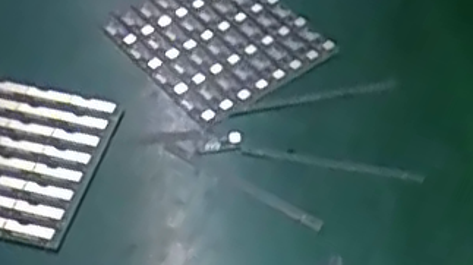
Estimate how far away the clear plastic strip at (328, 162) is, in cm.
45.1
